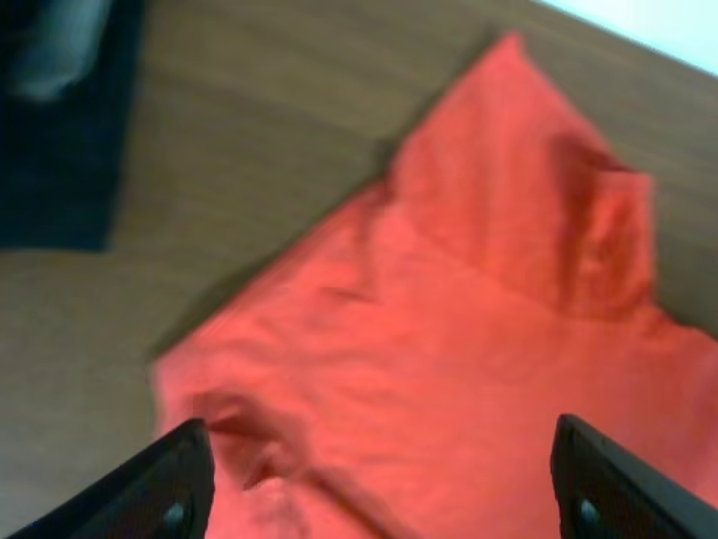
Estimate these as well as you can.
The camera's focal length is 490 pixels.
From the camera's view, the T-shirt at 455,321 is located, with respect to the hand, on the right.
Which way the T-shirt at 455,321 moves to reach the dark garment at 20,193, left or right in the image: left.
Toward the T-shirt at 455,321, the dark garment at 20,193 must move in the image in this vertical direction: down.
